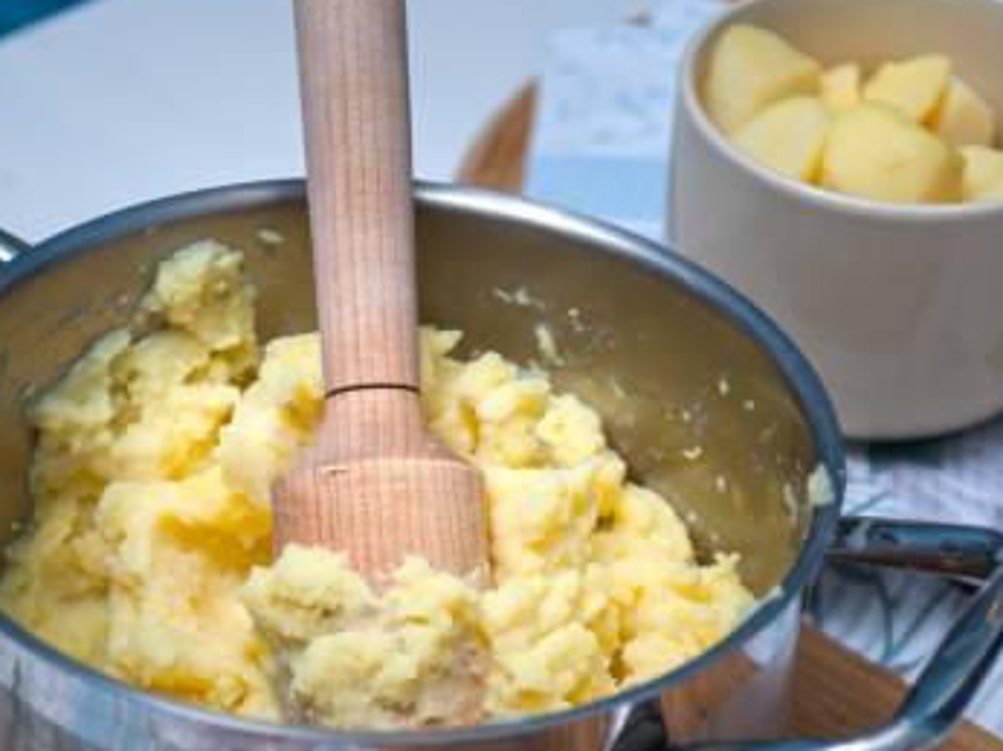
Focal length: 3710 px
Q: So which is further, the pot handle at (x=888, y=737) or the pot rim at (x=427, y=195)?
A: the pot rim
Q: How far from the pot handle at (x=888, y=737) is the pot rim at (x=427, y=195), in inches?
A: 7.8in
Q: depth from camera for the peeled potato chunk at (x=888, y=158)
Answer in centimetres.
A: 87.3cm
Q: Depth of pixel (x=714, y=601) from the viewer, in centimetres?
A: 79.9cm
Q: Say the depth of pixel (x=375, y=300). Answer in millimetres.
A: 780mm
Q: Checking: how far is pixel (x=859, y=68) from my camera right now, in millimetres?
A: 938mm
